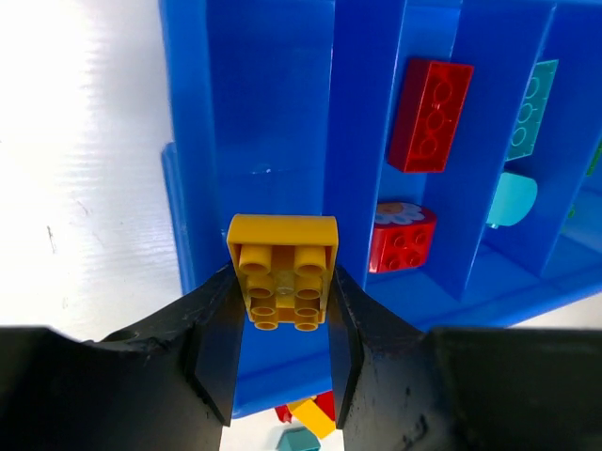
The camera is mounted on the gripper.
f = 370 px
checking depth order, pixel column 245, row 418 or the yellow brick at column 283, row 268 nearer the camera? The closer one is the yellow brick at column 283, row 268.
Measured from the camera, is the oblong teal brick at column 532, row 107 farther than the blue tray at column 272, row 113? yep
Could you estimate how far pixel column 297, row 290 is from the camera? It's 12.5 centimeters away.
